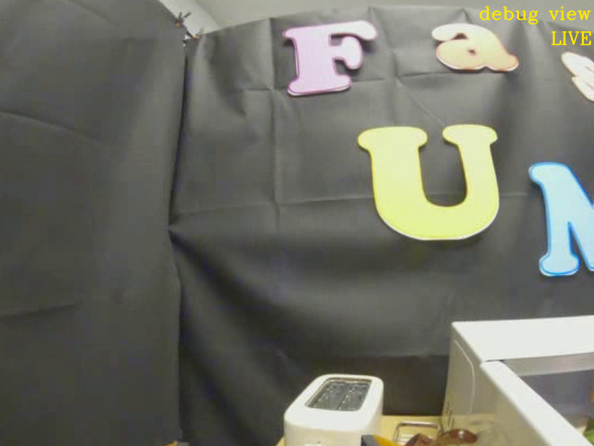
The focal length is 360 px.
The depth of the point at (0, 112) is 47.5 cm.
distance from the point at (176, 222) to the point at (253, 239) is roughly 23.1 cm
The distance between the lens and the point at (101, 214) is 70.0 cm.
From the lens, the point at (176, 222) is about 92.3 cm away.
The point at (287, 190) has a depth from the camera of 88.4 cm.
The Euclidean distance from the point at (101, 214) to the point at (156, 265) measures 21.6 cm.
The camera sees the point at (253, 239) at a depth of 86.3 cm.
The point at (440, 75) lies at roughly 90.2 cm from the camera.
